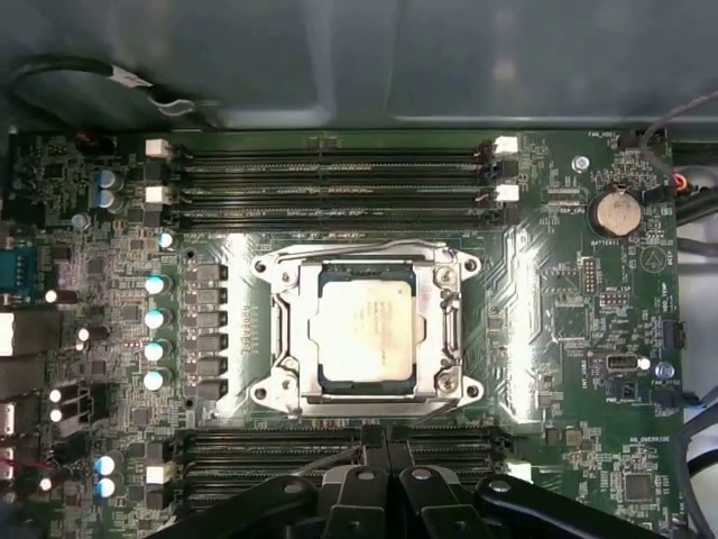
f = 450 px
Input: Where along the depth axis is the spot at pixel 37,267, counting from the camera?
A: 20 cm
B: 31 cm
C: 13 cm
Output: A
Input: Tell me the distance from the camera to the spot at pixel 310,325.
A: 19 cm
B: 32 cm
Output: A
Input: Tell me the distance from the viewpoint to the spot at pixel 413,152.
A: 20 cm
B: 11 cm
Output: A
Input: Estimate depth: the cpu cover at 449,320.
A: 4 cm
B: 7 cm
C: 12 cm
D: 19 cm
Output: D
Input: How far from the camera would you say the spot at pixel 26,303 is?
A: 20 cm
B: 10 cm
Output: A
